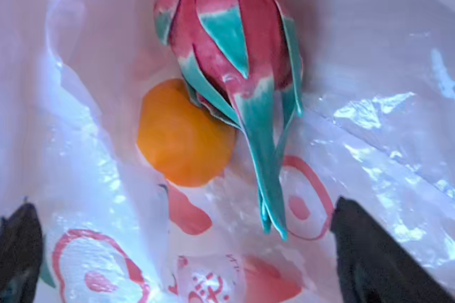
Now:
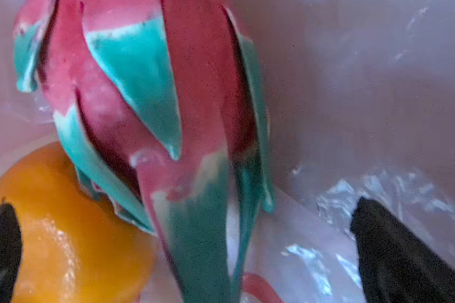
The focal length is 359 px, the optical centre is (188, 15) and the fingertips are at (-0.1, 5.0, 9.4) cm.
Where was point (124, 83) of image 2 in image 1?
[218, 40]
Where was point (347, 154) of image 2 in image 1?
[351, 88]
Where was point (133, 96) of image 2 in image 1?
[223, 47]
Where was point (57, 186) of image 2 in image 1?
[178, 99]
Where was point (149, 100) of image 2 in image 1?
[232, 49]
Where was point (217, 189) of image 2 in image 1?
[267, 95]
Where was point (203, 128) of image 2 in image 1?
[260, 64]
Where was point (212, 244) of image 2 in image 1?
[265, 122]
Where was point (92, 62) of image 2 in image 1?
[201, 29]
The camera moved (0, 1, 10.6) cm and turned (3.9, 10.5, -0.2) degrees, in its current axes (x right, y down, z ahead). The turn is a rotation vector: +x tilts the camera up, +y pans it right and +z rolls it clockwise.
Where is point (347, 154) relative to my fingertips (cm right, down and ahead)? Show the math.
In image 1: (351, 88)
Lens distortion: small
Without the rotation = (351, 88) rotated by (-3.9, -10.5, 0.2) degrees = (279, 109)
Parallax in x = 279 - 347 = -68 px
Pixels from centre = 279 - 188 = 91 px
Depth = (focal length * move right - pixels from centre * move ahead) / parallax = (359 * 0 - 91 * 10.6) / (-68) = (0 - 964.6) / (-68) = -964.6 / (-68) = 14.2 cm
Right of the camera ~ 6.3 cm
Down from the camera ~ 5.2 cm
From the fingertips = (right, down, depth) - fingertips = (6.3, 5.2, 14.2) - (-0.1, 5.0, 9.4) = (6.4, 0.2, 4.8) cm
If I closed now, would that point be between the fingertips? no
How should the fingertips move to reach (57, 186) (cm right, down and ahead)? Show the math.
In image 1: (178, 99)
Lens distortion: small
Without the rotation = (178, 99) rotated by (-3.9, -10.5, 0.2) degrees = (110, 127)
Parallax in y = 127 - 186 = -59 px
Pixels from centre = 127 - 15 = 112 px
Depth = (focal length * move down - pixels from centre * move ahead) / parallax = (359 * 1 - 112 * 10.6) / (-59) = (359 - 1187.2) / (-59) = -828.2 / (-59) = 14.0 cm
Right of the camera ~ -5.1 cm
Down from the camera ~ 6.3 cm
From the fingertips = (right, down, depth) - fingertips = (-5.1, 6.3, 14.0) - (-0.1, 5.0, 9.4) = (-5.0, 1.3, 4.6) cm
If I closed now, would that point be between the fingertips? no
